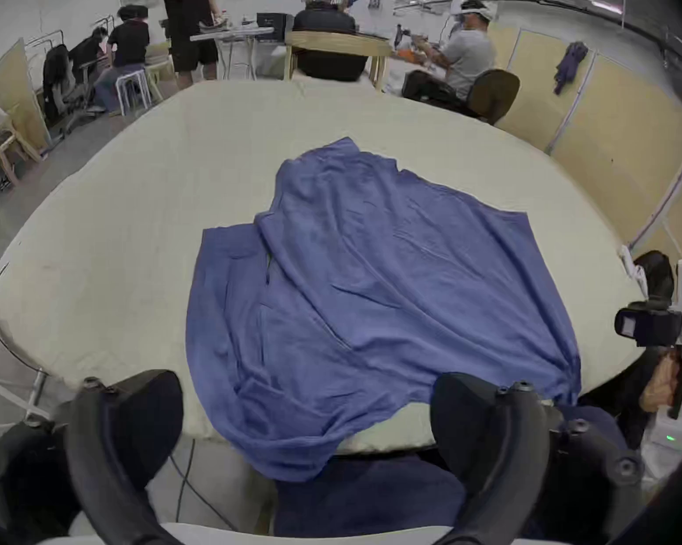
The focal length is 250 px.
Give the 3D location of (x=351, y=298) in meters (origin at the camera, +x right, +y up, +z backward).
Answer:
(0.013, -0.030, -0.290)

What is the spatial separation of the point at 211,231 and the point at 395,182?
33.7cm

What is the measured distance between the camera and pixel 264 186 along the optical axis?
0.380 metres

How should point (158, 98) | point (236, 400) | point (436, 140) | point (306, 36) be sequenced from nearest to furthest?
1. point (236, 400)
2. point (436, 140)
3. point (306, 36)
4. point (158, 98)

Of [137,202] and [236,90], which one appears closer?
[137,202]

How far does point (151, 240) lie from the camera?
28.2 centimetres

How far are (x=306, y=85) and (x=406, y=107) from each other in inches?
15.83

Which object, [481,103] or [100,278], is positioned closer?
[100,278]

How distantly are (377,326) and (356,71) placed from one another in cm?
136.8

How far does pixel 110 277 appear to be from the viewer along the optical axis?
23.7cm

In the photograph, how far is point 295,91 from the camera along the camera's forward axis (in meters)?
0.725

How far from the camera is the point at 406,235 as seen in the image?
37.0 centimetres

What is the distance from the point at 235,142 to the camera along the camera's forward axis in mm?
451

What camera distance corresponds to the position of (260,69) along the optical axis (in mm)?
1405

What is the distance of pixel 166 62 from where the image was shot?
165.4 cm

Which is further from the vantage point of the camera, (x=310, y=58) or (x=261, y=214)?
(x=310, y=58)

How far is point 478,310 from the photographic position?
0.310m

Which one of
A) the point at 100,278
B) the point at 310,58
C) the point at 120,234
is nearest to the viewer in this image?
the point at 100,278

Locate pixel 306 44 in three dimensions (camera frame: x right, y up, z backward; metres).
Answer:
(-0.120, 1.029, -0.802)

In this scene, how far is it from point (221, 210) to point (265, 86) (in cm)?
74.1

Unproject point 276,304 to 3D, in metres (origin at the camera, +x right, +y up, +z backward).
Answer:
(-0.072, -0.037, -0.273)

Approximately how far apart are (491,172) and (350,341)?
637mm

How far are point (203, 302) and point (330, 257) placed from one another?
16.7 centimetres
